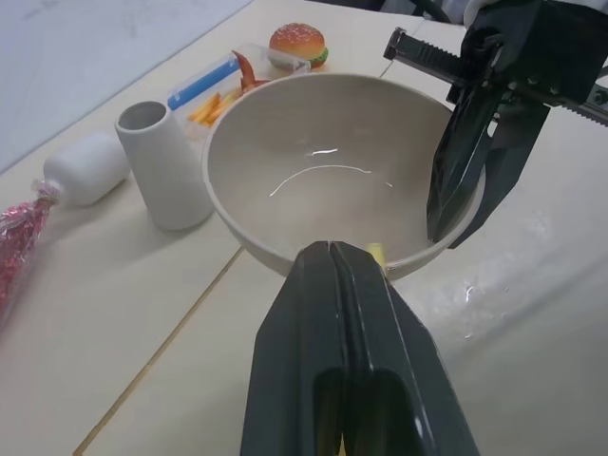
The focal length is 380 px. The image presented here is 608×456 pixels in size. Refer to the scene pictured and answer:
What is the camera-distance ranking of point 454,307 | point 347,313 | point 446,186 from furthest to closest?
point 454,307, point 446,186, point 347,313

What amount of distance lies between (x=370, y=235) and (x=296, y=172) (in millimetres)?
59

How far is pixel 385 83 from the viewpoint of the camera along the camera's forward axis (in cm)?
20.8

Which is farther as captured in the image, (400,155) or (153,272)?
(153,272)

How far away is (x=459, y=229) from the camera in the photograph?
14.9 centimetres

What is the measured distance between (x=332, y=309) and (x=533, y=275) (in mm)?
363

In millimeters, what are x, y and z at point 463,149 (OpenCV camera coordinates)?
(68, -34, 158)

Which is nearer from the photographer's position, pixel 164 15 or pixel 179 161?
pixel 179 161

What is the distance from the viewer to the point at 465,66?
0.602 ft

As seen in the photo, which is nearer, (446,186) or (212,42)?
(446,186)

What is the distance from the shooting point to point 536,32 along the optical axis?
0.451 ft

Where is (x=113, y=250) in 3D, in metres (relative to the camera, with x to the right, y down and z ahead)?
(-0.205, 0.023, 0.407)

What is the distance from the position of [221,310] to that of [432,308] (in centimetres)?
19.5

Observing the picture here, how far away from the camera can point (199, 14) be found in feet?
2.259

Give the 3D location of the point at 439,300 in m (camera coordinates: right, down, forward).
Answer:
(0.127, 0.067, 0.348)

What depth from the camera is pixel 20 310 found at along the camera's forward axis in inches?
14.48

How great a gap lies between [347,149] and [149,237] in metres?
0.276

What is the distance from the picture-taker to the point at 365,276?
0.236 ft

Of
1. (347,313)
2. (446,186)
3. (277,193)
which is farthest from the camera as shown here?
(277,193)

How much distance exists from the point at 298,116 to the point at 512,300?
267 millimetres

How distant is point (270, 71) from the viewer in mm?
589

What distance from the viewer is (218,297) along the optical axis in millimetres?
361

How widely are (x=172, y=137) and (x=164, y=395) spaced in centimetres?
22.8
